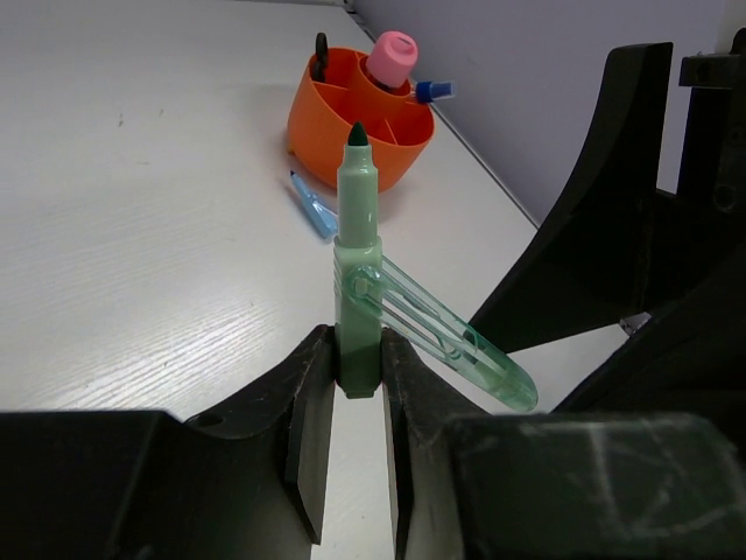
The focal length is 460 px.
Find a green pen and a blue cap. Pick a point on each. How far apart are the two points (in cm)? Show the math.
Green pen: at (358, 245), depth ≈ 11.9 cm
Blue cap: at (428, 92), depth ≈ 48.7 cm
Offset in the image plane ≈ 20.6 cm
Depth offset = 48.7 - 11.9 = 36.8 cm
Distance = √(offset in the image plane² + depth offset²) = √(20.6² + 36.8²) = 42.2 cm
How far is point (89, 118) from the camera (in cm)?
40.5
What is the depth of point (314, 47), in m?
0.643
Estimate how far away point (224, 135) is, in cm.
47.2
